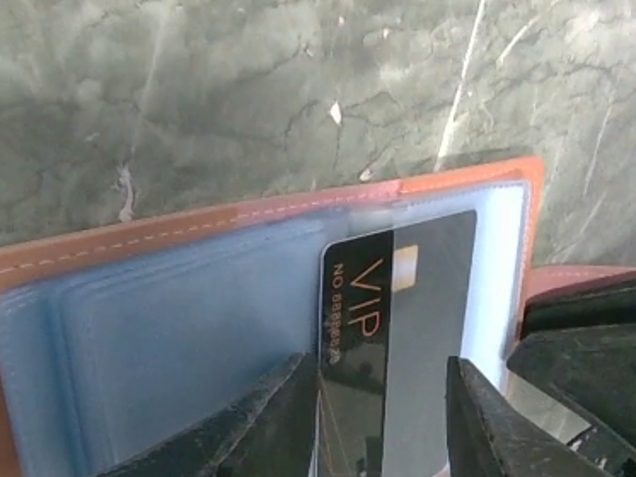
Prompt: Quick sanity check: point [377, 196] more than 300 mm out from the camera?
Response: no

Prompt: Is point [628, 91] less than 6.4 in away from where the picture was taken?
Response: no

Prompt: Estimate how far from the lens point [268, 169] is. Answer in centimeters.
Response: 14.2 cm

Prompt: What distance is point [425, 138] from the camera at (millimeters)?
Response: 167 mm

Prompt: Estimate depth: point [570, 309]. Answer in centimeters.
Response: 20.2 cm

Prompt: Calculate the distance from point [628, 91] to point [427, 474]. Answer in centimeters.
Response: 14.3 cm

